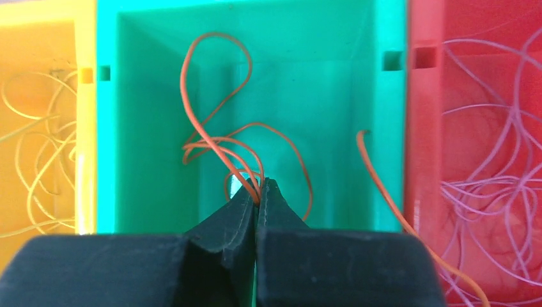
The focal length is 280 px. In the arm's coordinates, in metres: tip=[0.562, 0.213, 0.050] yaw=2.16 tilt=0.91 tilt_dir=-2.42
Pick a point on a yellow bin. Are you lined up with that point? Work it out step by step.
Yellow bin: at (48, 27)
Spot straight below the gripper: (266, 180)
Gap right in the picture ≈ -0.088 m
Gap up in the picture ≈ 0.075 m
Picture right, in the arm's axes = (cos(yaw), sin(yaw)) = (cos(2.16), sin(2.16)) = (-0.556, 0.831)
Picture up, in the arm's axes = (-sin(yaw), cos(yaw)) = (-0.831, -0.556)
Move = gap right · picture right + gap up · picture up = -0.088 · (-0.556, 0.831) + 0.075 · (-0.831, -0.556) = (-0.013, -0.115) m
Goal = tip + move = (0.562, 0.213) + (-0.013, -0.115) = (0.549, 0.098) m
Length of the move = √((-0.013)² + (-0.115)²) = 0.116 m
Lined up (within 0.02 m)? 0.116 ≥ 0.02, so no
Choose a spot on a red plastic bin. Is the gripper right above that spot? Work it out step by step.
Red plastic bin: at (450, 140)
Spot straight below the gripper: (266, 180)
Gap right in the picture ≈ 0.108 m
Gap up in the picture ≈ 0.024 m
Picture right, in the arm's axes = (cos(yaw), sin(yaw)) = (cos(2.16), sin(2.16)) = (-0.556, 0.831)
Picture up, in the arm's axes = (-sin(yaw), cos(yaw)) = (-0.831, -0.556)
Move = gap right · picture right + gap up · picture up = 0.108 · (-0.556, 0.831) + 0.024 · (-0.831, -0.556) = (-0.080, 0.076) m
Goal = tip + move = (0.562, 0.213) + (-0.080, 0.076) = (0.482, 0.289) m
Length of the move = √((-0.080)² + 0.076²) = 0.110 m
Lined up (within 0.02 m)? 0.110 ≥ 0.02, so no
